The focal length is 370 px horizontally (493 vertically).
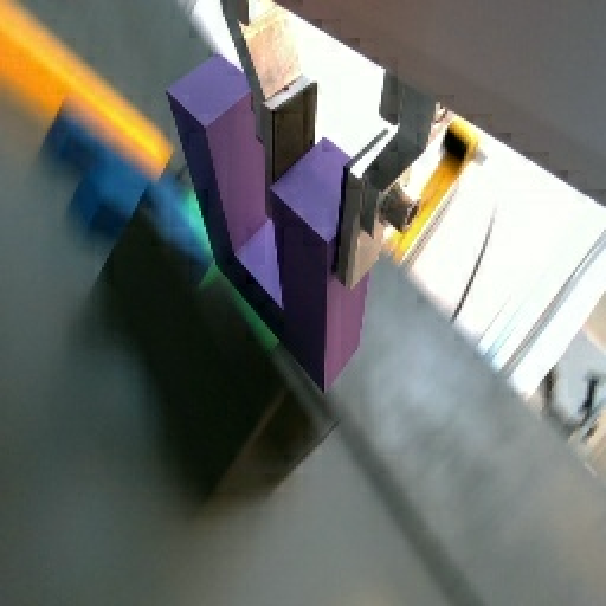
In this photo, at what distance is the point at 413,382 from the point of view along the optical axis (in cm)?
40.2

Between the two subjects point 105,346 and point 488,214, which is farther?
point 488,214

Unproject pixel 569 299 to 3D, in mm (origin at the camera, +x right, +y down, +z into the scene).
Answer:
(345, -6, 463)

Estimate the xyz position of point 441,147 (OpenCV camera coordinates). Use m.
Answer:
(0.214, -0.174, 0.542)

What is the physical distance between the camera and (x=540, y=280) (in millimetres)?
480

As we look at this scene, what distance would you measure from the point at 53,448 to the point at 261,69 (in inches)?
4.48

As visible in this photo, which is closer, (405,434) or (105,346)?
(105,346)

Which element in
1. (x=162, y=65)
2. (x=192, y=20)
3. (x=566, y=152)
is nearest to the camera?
(x=566, y=152)

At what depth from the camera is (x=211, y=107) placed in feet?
0.519

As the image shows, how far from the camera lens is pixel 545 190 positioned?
506mm

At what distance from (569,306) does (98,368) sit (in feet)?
1.742

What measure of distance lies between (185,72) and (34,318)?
1.568ft

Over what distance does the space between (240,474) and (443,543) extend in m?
0.225

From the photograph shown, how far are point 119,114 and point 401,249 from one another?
1.295ft

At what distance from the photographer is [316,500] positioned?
0.229 meters

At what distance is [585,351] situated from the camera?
2225mm

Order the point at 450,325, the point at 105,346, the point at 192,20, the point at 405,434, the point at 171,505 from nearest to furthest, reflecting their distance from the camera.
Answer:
the point at 171,505 < the point at 105,346 < the point at 405,434 < the point at 450,325 < the point at 192,20

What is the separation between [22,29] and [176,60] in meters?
0.262

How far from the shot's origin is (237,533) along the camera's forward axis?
15.6 cm

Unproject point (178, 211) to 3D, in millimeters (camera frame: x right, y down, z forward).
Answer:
(-97, -58, 307)

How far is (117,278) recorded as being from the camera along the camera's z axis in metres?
0.199

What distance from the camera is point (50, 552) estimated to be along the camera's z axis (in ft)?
0.318
